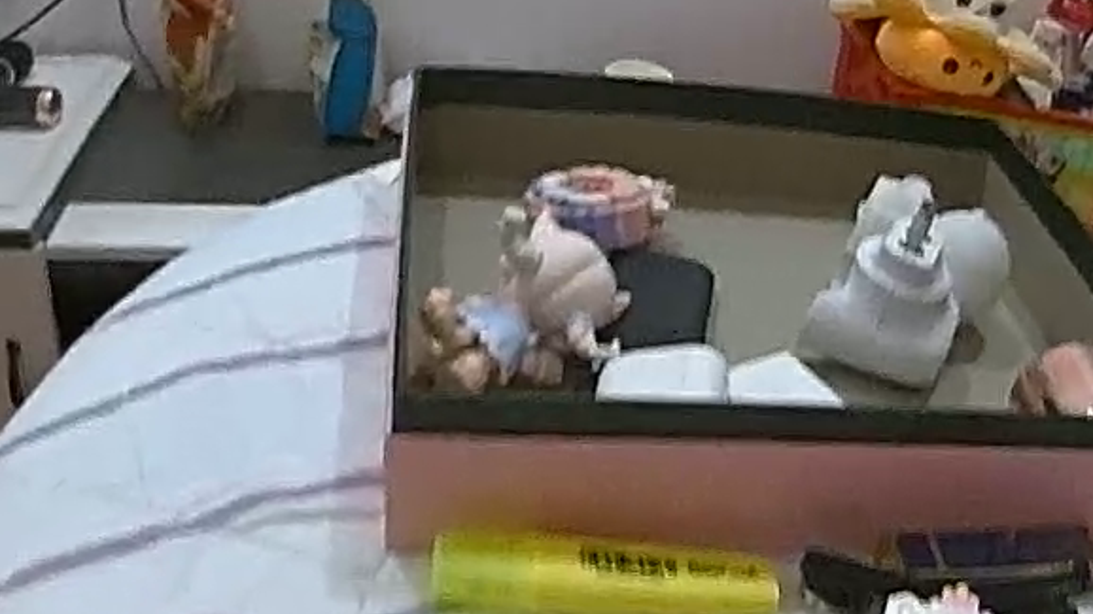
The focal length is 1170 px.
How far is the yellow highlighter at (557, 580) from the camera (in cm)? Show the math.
Actual span ≈ 10.6 cm
Endpoints: (425, 575), (782, 591)
Span in pixels = √((782 - 425)² + (591 - 575)²) = 357 px
Distance = focal length × actual span / span in pixels = 1170 × 10.6 / 357 = 34.7 cm
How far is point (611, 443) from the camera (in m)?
0.334
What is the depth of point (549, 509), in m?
0.347
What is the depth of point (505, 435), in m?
0.331
